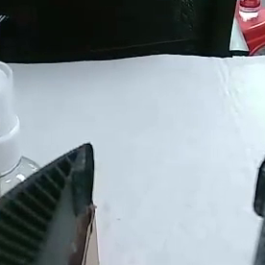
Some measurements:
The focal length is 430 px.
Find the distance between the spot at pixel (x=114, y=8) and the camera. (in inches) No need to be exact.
The depth is 23 inches.
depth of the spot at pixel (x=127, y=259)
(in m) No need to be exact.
Estimated at 0.27 meters.
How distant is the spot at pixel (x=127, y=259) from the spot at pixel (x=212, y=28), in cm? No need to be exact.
Estimated: 40 centimeters.
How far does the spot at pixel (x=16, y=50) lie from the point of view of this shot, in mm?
The camera is 623 millimeters from the spot at pixel (x=16, y=50).
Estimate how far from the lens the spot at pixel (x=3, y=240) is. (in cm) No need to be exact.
10 centimeters.
